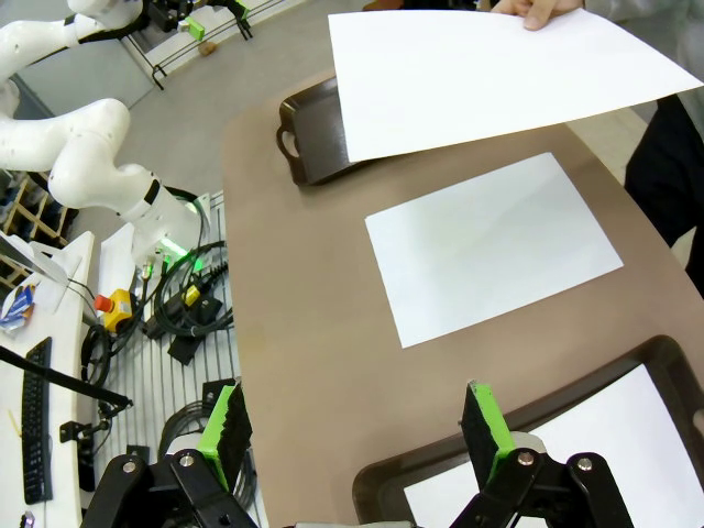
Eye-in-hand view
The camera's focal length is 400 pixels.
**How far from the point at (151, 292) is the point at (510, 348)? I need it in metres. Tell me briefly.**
Looks like 0.753 m.

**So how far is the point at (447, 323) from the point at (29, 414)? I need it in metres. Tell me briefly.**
Roughly 1.026 m in a straight line.

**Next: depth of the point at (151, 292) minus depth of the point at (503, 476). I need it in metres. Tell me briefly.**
My estimate is 0.739 m.

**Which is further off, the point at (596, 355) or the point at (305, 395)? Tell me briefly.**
I think the point at (305, 395).

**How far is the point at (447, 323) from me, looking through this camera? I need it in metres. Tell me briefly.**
It's 0.463 m away.

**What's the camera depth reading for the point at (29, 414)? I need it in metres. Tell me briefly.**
That's 0.723 m.

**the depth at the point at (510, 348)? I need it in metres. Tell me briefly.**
The point at (510, 348) sits about 0.422 m away.

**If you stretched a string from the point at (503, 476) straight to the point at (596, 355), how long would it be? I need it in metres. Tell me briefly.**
Estimated: 0.383 m.

